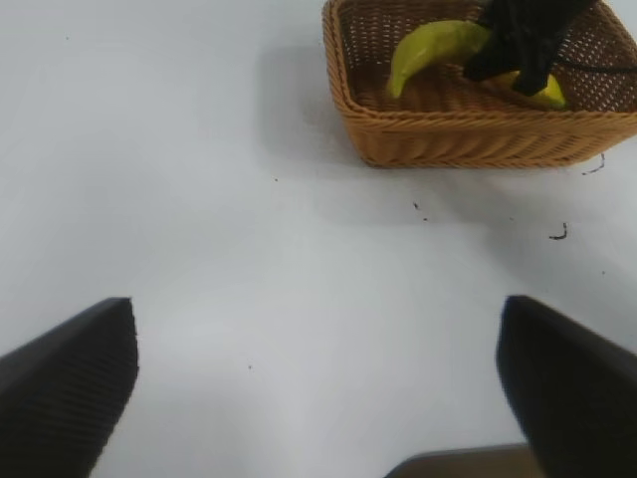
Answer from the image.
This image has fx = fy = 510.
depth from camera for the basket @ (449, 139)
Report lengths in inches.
Close to 13.8 in.
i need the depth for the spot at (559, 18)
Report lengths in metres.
It's about 0.321 m away.
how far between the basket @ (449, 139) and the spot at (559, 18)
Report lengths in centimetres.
Roughly 9.7 cm in a straight line.
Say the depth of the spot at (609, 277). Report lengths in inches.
The spot at (609, 277) sits about 13.8 in away.
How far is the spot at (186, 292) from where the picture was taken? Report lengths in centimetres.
32.7 cm, roughly.
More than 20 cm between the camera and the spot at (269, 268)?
yes
